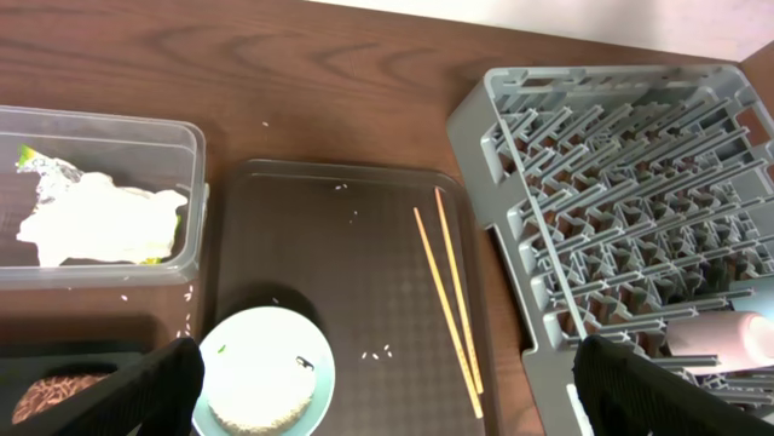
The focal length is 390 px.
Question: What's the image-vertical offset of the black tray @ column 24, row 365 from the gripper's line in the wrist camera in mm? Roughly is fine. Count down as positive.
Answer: 178

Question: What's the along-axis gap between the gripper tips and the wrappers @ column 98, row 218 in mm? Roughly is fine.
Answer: 236

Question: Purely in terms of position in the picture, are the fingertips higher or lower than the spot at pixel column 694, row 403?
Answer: higher

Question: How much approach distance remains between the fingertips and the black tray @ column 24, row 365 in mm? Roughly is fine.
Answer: 164

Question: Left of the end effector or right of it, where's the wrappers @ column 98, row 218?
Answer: left

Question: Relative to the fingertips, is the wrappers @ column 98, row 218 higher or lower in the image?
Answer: higher

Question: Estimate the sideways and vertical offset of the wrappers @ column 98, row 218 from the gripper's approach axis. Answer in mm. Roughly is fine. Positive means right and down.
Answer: -256, 79

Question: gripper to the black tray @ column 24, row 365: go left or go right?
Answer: left

